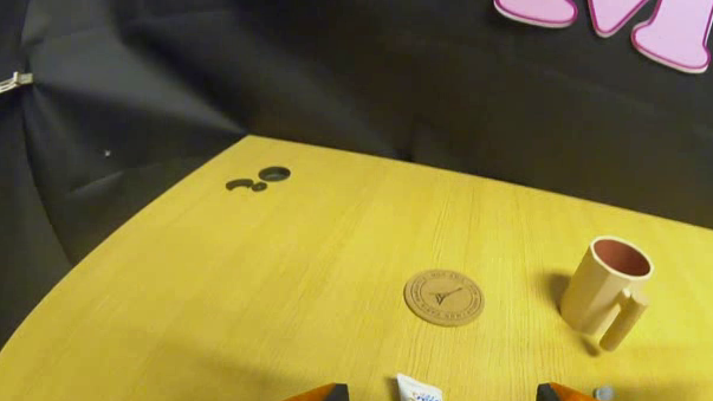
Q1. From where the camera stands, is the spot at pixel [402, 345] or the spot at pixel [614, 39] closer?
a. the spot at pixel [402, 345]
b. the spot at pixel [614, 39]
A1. a.

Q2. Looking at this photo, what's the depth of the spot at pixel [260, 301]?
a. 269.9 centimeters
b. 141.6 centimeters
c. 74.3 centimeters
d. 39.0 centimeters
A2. d.

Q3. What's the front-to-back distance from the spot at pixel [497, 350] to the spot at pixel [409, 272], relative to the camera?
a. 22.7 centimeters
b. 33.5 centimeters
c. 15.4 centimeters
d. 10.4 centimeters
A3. d.

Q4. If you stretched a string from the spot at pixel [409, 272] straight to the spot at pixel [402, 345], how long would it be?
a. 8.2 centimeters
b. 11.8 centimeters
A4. b.

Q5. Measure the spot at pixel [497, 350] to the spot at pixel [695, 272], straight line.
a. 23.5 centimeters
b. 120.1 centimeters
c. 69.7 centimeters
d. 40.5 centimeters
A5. d.

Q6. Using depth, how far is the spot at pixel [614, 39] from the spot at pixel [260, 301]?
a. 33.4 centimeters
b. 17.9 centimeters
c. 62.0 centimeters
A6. c.

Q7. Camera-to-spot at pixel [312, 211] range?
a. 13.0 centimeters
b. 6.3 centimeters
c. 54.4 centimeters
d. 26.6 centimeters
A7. c.

